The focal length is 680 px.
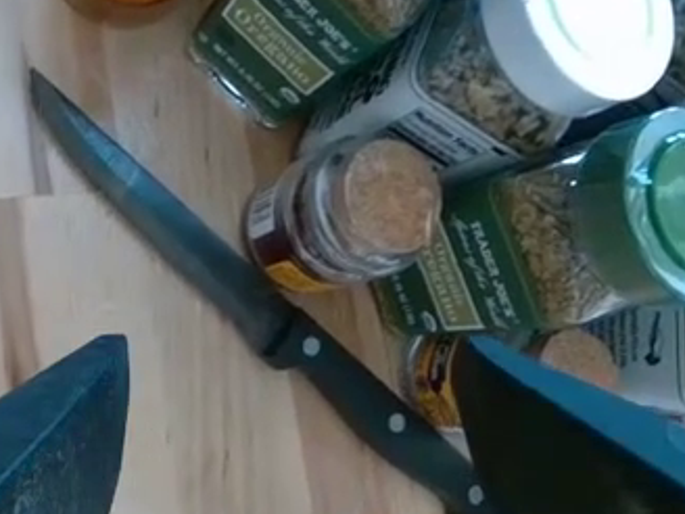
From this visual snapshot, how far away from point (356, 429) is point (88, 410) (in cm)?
15.5

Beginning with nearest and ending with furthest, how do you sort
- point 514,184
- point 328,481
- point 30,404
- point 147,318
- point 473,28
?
point 30,404 → point 473,28 → point 514,184 → point 147,318 → point 328,481

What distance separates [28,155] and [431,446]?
0.160 meters

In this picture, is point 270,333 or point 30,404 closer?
point 30,404

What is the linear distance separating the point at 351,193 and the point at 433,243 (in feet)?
0.133

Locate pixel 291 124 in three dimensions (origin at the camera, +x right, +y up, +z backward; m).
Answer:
(-0.019, 0.047, -0.237)

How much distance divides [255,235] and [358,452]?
82 mm

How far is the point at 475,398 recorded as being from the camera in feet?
0.336

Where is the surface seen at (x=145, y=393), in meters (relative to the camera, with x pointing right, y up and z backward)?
(-0.060, -0.042, -0.198)

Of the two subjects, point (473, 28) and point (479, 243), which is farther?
point (479, 243)

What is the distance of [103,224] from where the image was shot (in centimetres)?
19.9

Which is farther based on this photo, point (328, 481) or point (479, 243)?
point (328, 481)

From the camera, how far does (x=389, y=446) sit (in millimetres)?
228

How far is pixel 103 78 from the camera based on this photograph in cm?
20.5

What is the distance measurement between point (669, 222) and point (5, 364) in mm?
170

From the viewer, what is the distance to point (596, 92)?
0.504ft

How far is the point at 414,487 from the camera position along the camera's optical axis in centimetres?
24.0

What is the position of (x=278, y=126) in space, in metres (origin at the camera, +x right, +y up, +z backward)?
(-0.022, 0.045, -0.231)

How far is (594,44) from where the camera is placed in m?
0.153

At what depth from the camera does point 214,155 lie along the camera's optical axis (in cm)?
22.1

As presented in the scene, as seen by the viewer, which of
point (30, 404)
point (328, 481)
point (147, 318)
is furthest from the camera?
point (328, 481)

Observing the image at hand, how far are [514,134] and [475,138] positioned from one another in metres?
0.011

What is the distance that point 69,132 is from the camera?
195 millimetres
